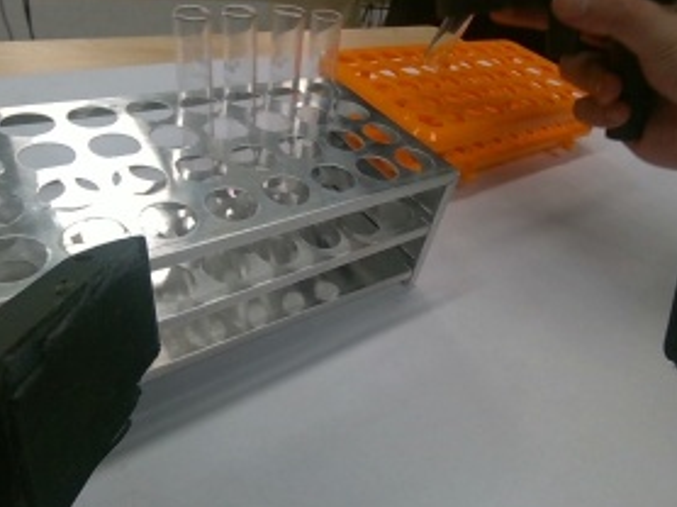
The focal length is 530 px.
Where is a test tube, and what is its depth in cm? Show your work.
Position in the image: (193, 18)
Edges: (192, 6), (192, 108)
Span in the image = 108 - 6 = 102 px
Real span ≈ 4.2 cm
Distance = focal length * real span / span in the image = 530 * 4.2 / 102 = 21.8 cm
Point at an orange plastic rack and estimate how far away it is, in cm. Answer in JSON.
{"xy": [483, 106], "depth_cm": 37.8}
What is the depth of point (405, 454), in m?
0.212
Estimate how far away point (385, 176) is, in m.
0.232
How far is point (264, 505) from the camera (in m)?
0.185
